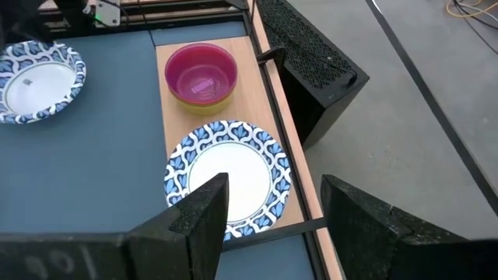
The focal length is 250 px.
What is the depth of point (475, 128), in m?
1.521
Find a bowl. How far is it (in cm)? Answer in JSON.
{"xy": [201, 65], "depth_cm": 46.0}
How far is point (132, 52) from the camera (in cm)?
55.7
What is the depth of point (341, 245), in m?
0.084
